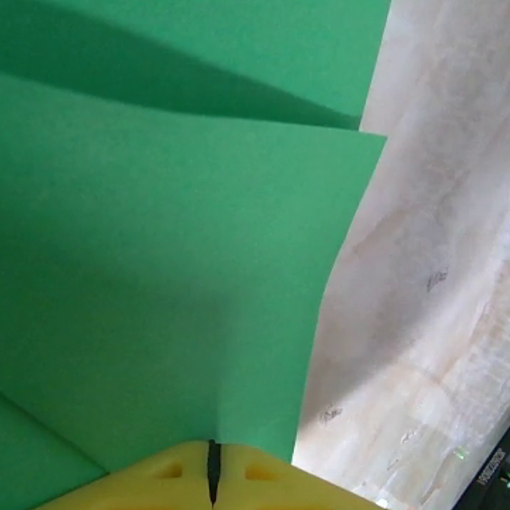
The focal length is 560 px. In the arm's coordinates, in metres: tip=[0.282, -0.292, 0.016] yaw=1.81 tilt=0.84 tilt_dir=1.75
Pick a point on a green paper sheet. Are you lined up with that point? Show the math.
Green paper sheet: at (240, 21)
Going straight down, the gripper lands at: (200, 464)
Gap right in the image ≈ 0.006 m
Gap up in the image ≈ 0.068 m
Image right, in the arm's axes = (cos(yaw), sin(yaw)) = (cos(1.81), sin(1.81)) = (-0.237, 0.972)
Image up, in the arm's axes = (-sin(yaw), cos(yaw)) = (-0.972, -0.237)
Move = gap right × image right + gap up × image up = 0.006 × (-0.237, 0.972) + 0.068 × (-0.972, -0.237) = (-0.068, -0.010) m
Target = tip + move = (0.282, -0.292) + (-0.068, -0.010) = (0.214, -0.302) m
Length of the move = √((-0.068)² + (-0.010)²) = 0.069 m
Lined up (within 0.02 m)? 0.069 ≥ 0.02, so no
